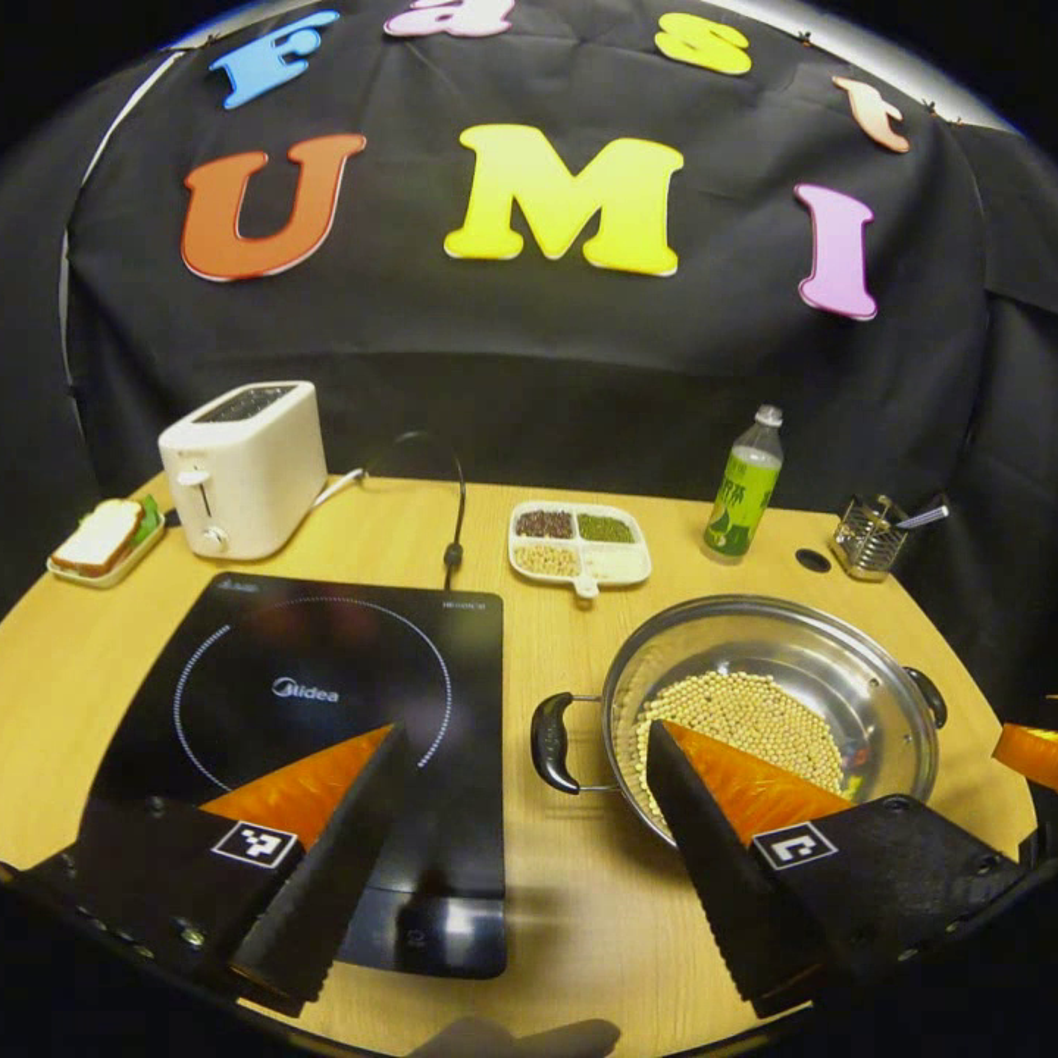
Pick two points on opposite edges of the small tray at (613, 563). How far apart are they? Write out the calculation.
Real size: about 15.3 cm
Edge pixels: (508, 546), (649, 555)
Size in pixels = sqrt((649 - 508)^2 + (555 - 546)^2) = 141 px
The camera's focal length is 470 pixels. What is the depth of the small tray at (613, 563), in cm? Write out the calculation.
Distance = focal length * real size / size in pixels = 470 * 15.3 / 141 = 51.0 cm
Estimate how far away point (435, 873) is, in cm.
16.9
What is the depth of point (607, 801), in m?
0.257
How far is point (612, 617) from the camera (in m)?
0.432
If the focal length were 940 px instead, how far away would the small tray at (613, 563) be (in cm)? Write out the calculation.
Distance = focal length * real size / size in pixels = 940 * 15.3 / 141 = 102.0 cm
